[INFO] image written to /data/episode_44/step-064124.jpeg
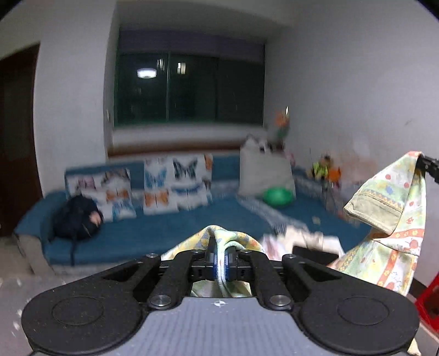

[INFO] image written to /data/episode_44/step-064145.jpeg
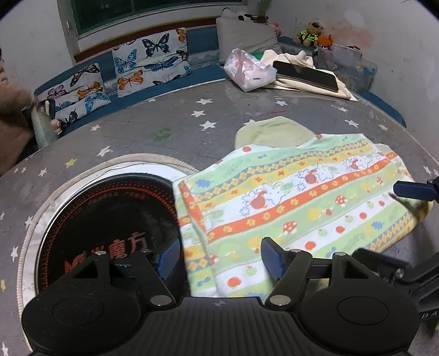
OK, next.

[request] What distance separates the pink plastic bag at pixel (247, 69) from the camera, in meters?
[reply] 0.36
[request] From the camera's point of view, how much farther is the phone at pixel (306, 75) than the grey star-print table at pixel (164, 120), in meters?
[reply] 0.06
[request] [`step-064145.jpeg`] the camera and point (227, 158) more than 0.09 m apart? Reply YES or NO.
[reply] YES.
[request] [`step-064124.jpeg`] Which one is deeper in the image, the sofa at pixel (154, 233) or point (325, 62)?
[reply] point (325, 62)
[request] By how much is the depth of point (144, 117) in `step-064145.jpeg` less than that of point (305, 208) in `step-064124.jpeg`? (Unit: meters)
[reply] 1.32
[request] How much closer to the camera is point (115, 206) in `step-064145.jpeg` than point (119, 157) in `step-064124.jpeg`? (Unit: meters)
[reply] 1.63
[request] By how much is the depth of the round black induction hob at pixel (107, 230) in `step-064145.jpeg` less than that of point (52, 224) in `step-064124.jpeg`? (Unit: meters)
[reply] 0.79
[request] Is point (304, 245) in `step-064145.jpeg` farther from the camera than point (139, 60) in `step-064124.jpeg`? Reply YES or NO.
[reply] NO.
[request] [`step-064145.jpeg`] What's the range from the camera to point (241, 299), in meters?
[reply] 0.06
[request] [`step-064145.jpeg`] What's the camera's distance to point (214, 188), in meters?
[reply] 0.20
